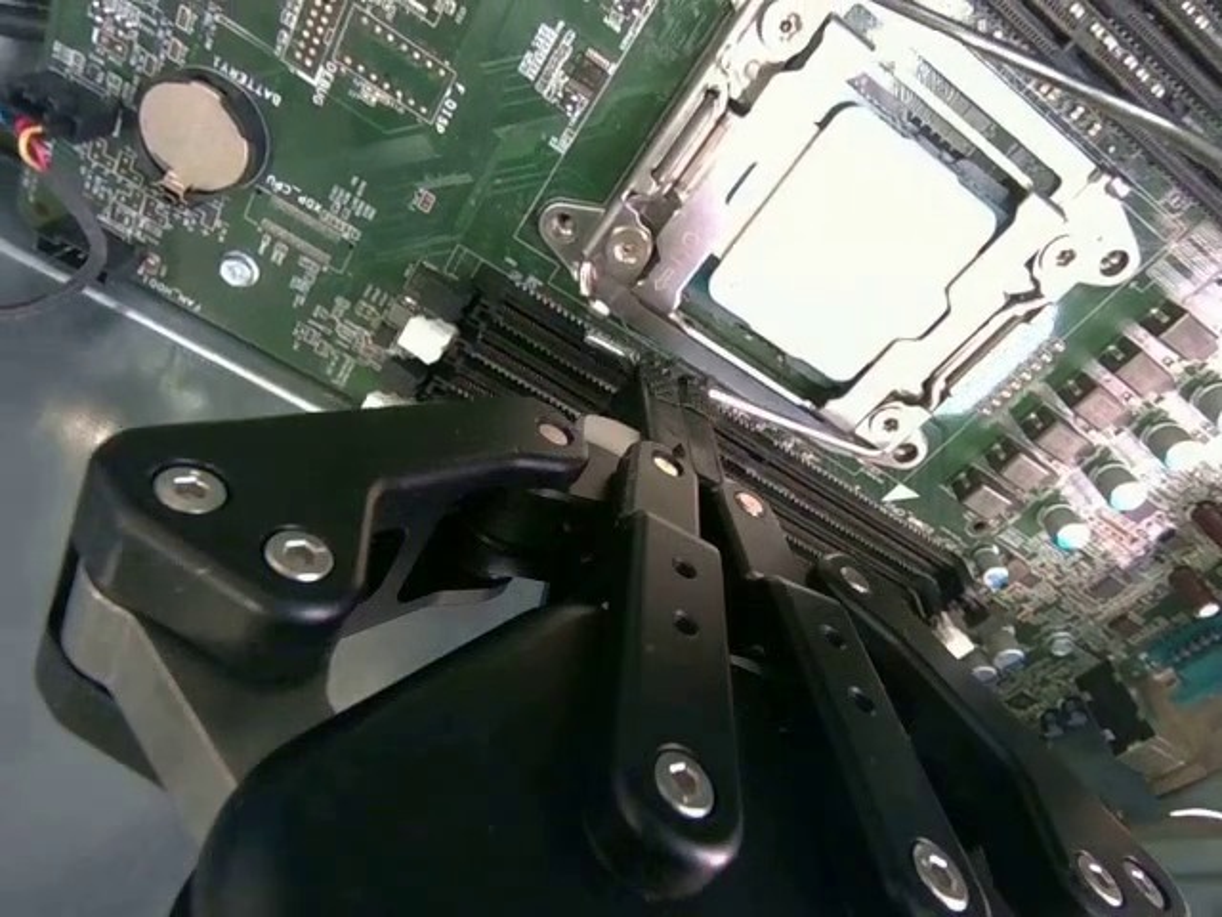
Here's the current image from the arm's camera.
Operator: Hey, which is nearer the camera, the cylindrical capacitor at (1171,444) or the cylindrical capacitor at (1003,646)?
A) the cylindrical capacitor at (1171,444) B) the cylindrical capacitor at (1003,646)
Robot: A)
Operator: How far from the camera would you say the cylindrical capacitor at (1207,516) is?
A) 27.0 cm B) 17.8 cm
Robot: B)
